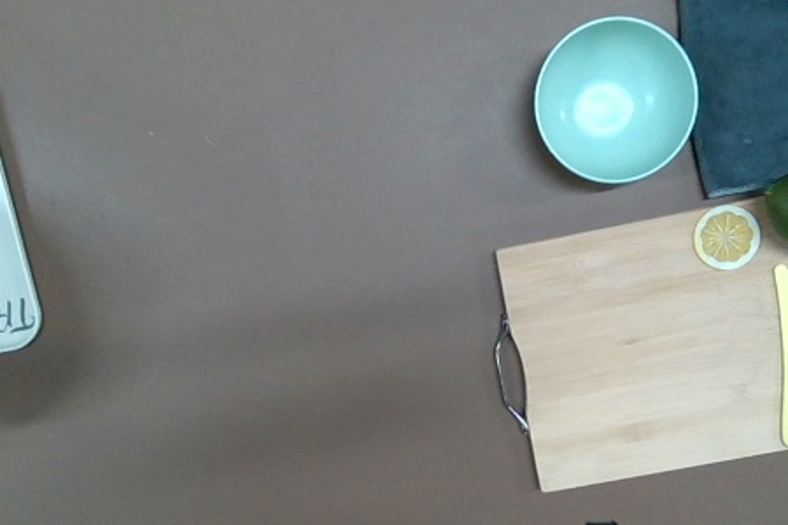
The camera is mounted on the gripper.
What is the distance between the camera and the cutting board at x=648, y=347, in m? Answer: approx. 0.622 m
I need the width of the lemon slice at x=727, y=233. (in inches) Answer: approx. 2.3 in
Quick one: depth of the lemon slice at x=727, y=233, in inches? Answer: approx. 23.8 in
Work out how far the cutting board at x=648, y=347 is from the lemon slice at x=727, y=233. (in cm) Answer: approx. 12.3 cm
